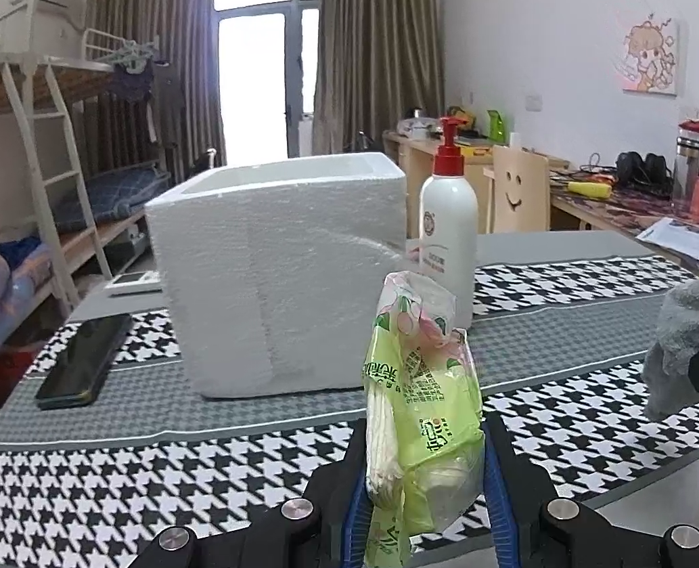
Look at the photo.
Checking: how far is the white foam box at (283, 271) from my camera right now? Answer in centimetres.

27.1

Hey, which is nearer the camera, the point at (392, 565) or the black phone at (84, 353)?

point at (392, 565)

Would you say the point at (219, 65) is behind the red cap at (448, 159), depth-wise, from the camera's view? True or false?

true

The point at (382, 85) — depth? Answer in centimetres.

332.1

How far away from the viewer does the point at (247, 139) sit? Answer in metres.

3.564

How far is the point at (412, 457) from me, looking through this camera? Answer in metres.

0.093

